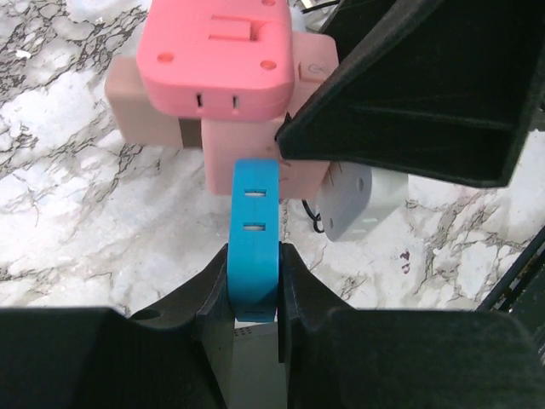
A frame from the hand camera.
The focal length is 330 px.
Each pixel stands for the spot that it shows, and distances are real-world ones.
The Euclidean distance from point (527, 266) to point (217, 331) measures 37 cm.
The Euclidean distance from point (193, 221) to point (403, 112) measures 18 cm.
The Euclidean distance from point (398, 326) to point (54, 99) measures 27 cm.
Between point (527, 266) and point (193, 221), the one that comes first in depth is point (193, 221).
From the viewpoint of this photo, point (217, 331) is 10 cm away.
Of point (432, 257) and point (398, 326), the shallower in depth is point (398, 326).
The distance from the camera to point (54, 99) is 23 cm.
